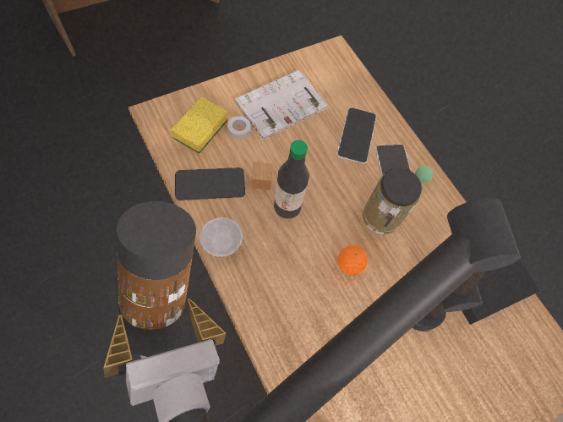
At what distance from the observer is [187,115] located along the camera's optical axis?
102.5cm

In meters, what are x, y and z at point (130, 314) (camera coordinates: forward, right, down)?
(0.588, -0.194, 0.133)

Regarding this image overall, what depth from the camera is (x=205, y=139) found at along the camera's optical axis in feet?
3.321

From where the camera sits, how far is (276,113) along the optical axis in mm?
1075

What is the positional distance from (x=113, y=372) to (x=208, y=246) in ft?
1.257

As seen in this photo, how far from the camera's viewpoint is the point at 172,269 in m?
0.524

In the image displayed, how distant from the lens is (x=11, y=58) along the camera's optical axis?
1.870 m

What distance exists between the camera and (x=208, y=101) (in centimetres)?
104.6

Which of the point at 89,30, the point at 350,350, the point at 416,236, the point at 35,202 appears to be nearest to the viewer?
the point at 350,350

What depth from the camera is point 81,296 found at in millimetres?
1481

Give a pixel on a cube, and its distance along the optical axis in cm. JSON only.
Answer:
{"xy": [261, 176], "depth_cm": 96.2}

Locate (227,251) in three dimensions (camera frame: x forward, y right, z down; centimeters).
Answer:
(92.2, -10.9, 8.3)

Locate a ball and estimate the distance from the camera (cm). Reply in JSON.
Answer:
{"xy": [424, 173], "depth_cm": 100.2}

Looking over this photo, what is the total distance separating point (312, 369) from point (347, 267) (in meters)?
0.414

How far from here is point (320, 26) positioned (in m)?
2.086

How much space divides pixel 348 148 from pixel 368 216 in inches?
7.67

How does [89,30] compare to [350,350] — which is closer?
[350,350]

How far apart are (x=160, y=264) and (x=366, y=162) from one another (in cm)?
65.3

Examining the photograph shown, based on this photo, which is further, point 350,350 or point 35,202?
point 35,202

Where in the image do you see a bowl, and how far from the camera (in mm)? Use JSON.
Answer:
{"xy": [221, 237], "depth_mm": 938}
